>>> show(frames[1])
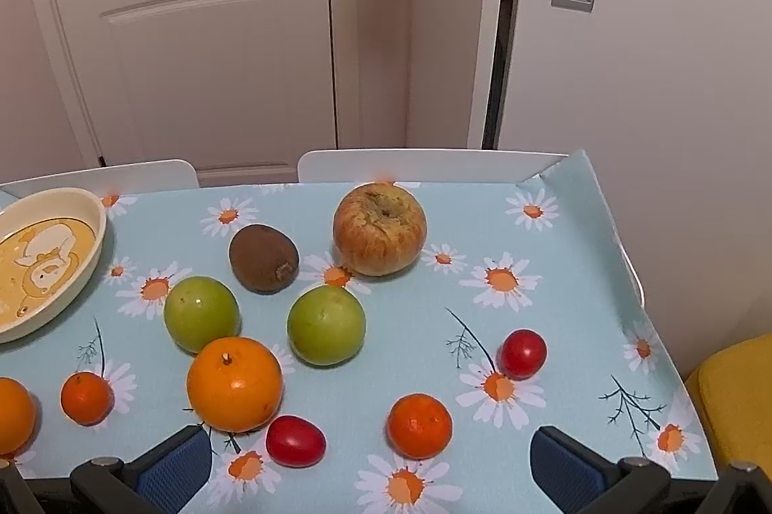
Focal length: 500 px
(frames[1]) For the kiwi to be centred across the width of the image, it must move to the right.
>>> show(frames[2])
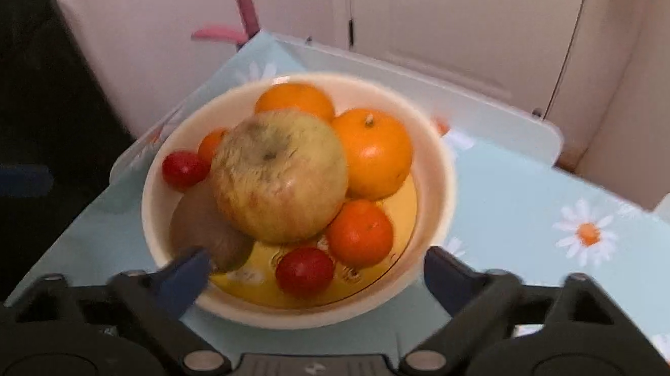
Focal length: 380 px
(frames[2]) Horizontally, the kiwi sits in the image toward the left.
